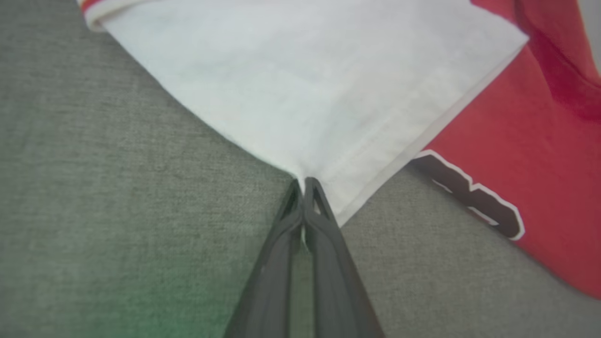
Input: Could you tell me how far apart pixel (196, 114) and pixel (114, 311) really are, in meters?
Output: Approximately 0.077 meters
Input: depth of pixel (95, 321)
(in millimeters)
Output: Approximately 71 millimeters
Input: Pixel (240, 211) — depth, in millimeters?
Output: Approximately 91 millimeters
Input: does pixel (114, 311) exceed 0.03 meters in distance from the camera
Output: Yes
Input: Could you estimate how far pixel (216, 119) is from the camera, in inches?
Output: Approximately 3.8 inches
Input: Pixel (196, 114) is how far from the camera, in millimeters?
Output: Approximately 94 millimeters
